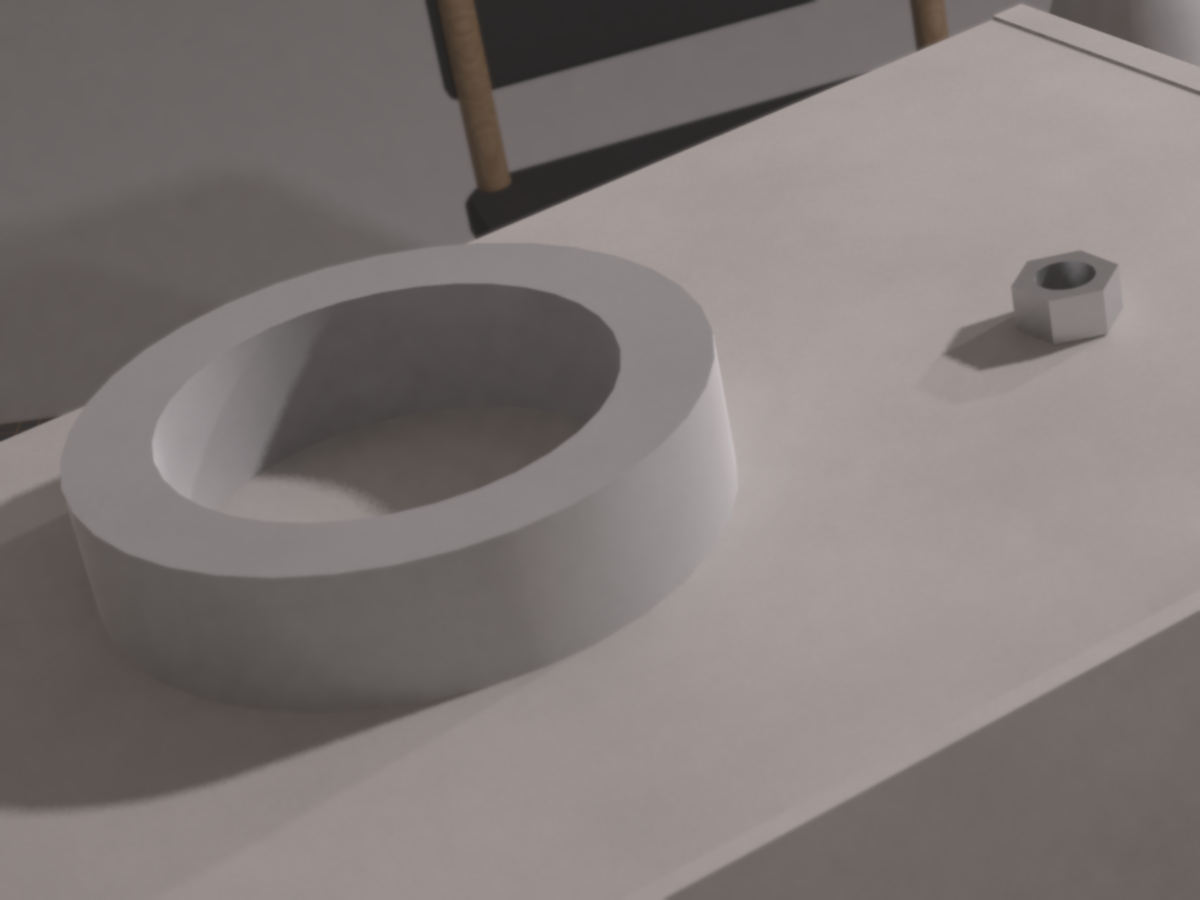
> Can you measure point (394, 107) to point (1087, 19) in cm? Roughly is fine.
289 cm
> depth from camera for the nut at (1067, 297)
(in cm) Roughly is fine.
51 cm
> Less than 310 cm from the camera: is that where point (394, 107) is?
No
> Point (662, 14) and point (288, 155): which of them is farther from the lens?
Point (288, 155)
> I'd like the distance from the camera to point (1192, 54). (in cm) Roughly is fine.
102 cm
> How far does the camera sit from point (1087, 19) in cm? Roughly is fine.
103 cm
> depth of point (1179, 38)
(in cm) Roughly is fine.
102 cm
